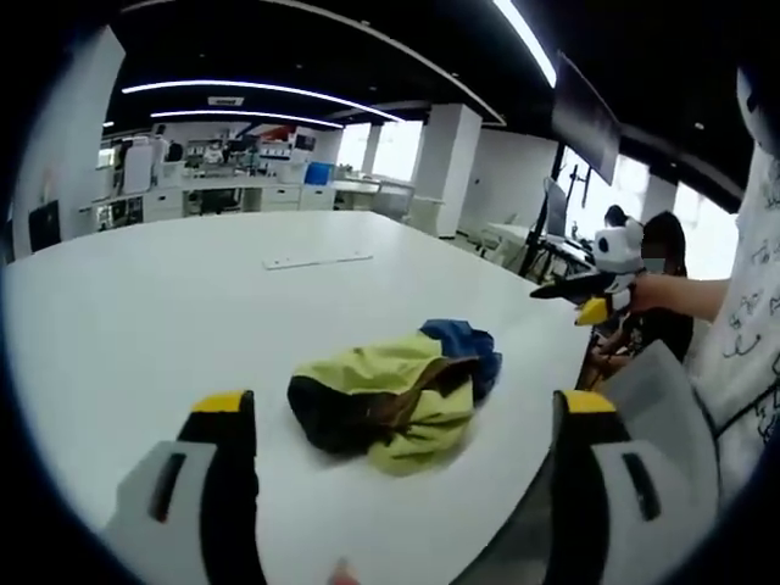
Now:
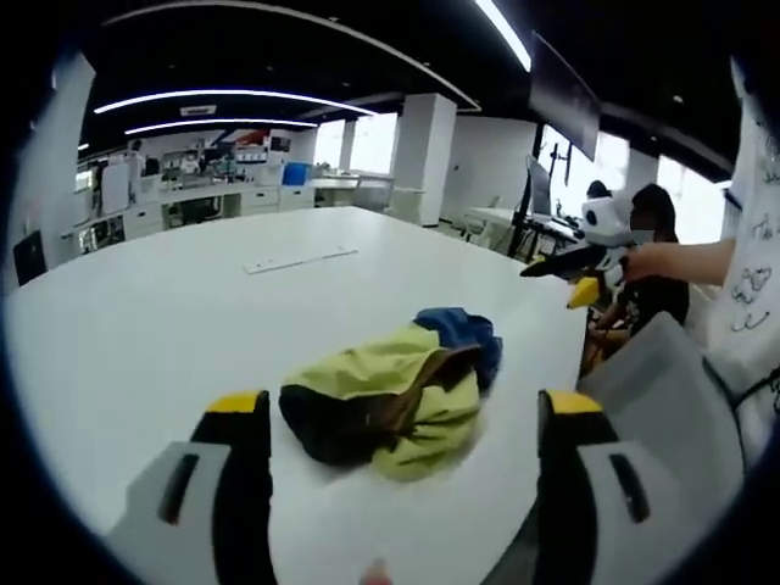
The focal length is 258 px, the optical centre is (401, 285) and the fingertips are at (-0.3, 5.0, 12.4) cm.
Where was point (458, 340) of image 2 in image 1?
[460, 351]
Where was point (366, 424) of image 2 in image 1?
[366, 417]
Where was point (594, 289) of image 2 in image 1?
[601, 308]
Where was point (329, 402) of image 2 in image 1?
[334, 395]
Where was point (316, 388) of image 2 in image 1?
[323, 381]
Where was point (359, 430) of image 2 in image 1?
[360, 421]
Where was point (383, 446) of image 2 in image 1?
[379, 440]
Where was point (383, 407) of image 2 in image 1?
[383, 404]
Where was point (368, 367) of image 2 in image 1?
[373, 367]
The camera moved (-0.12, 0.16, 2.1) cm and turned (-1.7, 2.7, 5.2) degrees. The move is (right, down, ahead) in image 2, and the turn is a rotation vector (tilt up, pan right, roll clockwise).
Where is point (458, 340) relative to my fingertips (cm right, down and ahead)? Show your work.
Match in image 1: (460, 351)
Lens distortion: small
Corrected for the turn = (460, 351) rotated by (1.7, -2.7, -5.2) degrees = (452, 337)
Parallax in x = 452 - 458 = -6 px, too small to triangulate
Depth ≈ 29.0 cm
Right of the camera ≈ 6.7 cm
Down from the camera ≈ 6.4 cm
Offset = (right, down, depth) - fingertips = (6.7, 6.4, 29.0) - (-0.3, 5.0, 12.4) = (7.0, 1.4, 16.6) cm
Between the fingers? no
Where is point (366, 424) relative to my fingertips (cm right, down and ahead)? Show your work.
Match in image 1: (366, 417)
Lens distortion: large, but it mostly cancels out here
Corrected for the turn = (366, 417) rotated by (1.7, -2.7, -5.2) degrees = (366, 411)
Parallax in y = 411 - 424 = -13 px
Pixels from centre = 411 - 285 = 126 px
Depth = (focal length × move down - pixels from centre × move ahead) / parallax = (258 × 0.16 - 126 × 2.1) / (-13) = (41.28 - 264.6) / (-13) = -223.32 / (-13) = 17.2 cm
Right of the camera ≈ -2.7 cm
Down from the camera ≈ 10.4 cm
Offset = (right, down, depth) - fingertips = (-2.7, 10.4, 17.2) - (-0.3, 5.0, 12.4) = (-2.4, 5.4, 4.8) cm
Between the fingers? no
